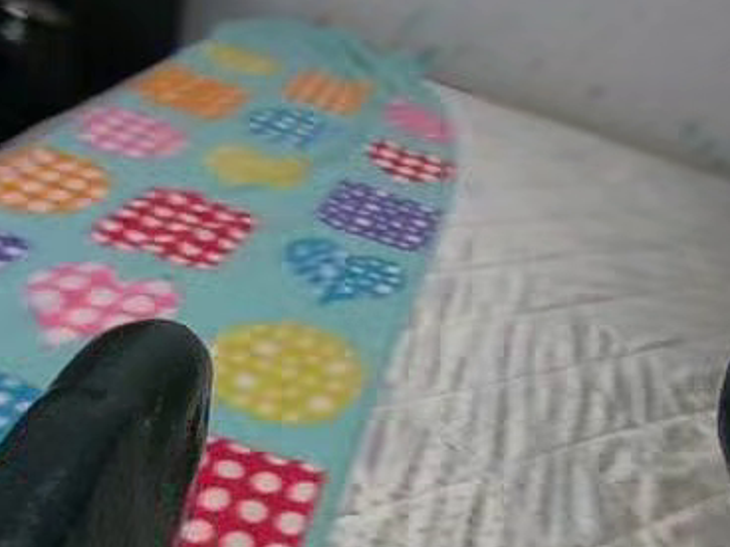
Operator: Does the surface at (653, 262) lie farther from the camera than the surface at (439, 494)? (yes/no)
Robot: yes
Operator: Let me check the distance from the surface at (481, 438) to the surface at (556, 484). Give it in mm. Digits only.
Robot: 72
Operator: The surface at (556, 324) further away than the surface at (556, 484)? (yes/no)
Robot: yes
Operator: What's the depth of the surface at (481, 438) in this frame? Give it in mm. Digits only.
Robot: 663
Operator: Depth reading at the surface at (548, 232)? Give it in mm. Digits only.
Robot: 1044
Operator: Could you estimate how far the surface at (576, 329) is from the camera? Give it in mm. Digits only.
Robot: 851
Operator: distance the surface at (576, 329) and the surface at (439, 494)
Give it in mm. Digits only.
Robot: 323
